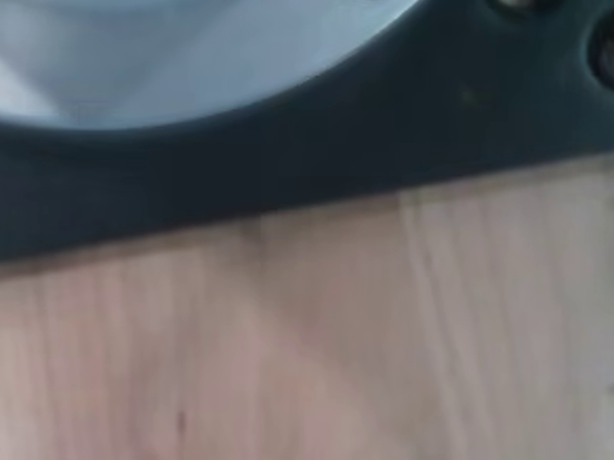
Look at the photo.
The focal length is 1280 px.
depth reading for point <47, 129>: 153 mm.
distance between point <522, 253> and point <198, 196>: 48 mm.
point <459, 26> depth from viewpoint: 164 mm.
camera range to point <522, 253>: 179 mm.
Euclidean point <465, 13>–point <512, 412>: 54 mm.
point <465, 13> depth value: 163 mm.
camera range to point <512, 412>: 177 mm.
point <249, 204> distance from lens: 168 mm.
